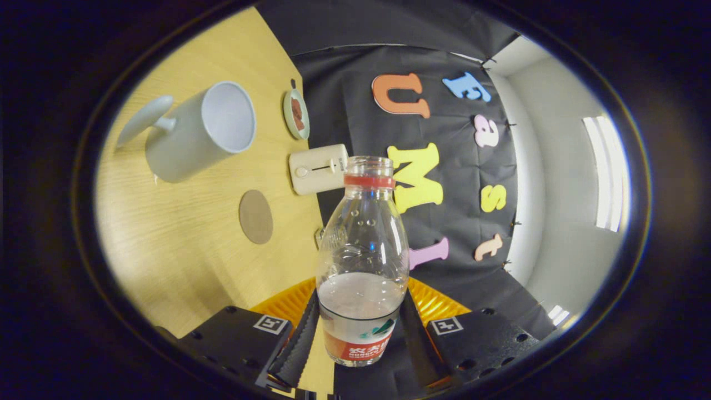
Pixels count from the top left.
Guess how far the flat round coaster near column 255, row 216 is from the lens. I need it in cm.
26.8 cm.
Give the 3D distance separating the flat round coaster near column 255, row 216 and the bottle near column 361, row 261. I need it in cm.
24.7 cm.
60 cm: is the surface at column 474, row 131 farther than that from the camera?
Yes.
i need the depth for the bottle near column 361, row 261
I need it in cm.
9.4 cm.
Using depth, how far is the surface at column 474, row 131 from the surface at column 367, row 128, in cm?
67.6 cm.
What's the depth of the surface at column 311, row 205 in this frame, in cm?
56.3 cm.
